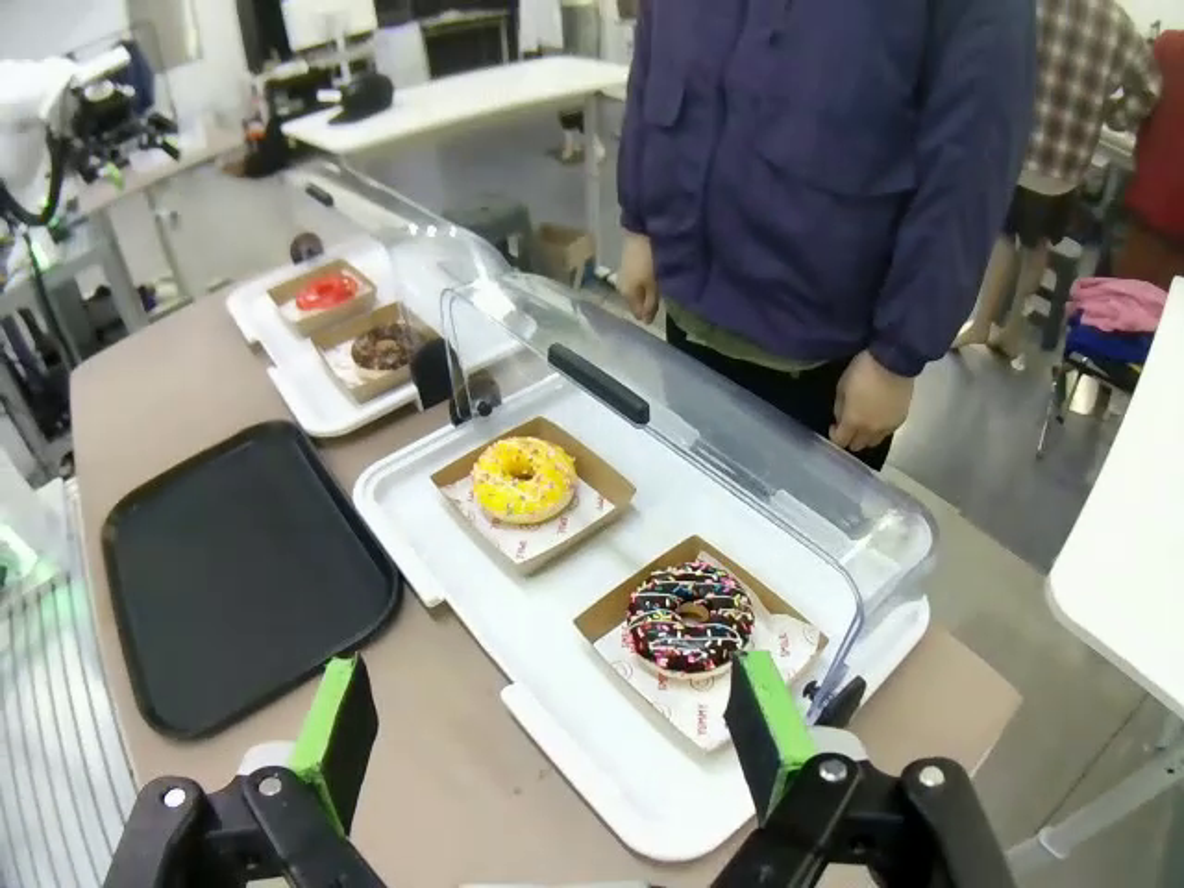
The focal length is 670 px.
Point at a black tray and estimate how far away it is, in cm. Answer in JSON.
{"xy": [248, 574], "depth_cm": 56.1}
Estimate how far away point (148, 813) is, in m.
0.069
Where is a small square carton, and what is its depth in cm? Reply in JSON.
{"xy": [306, 324], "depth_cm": 84.3}
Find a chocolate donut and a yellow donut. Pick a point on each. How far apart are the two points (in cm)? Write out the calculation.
Chocolate donut: at (692, 618), depth: about 47.1 cm
Yellow donut: at (524, 476), depth: about 60.6 cm
Offset in the image plane: about 16.7 cm
Depth offset = 60.6 - 47.1 = 13.5 cm
Distance = sqrt(offset in the image plane^2 + depth offset^2) = sqrt(16.7^2 + 13.5^2) = 21.5 cm
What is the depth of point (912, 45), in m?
0.432
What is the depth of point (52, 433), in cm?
160.0
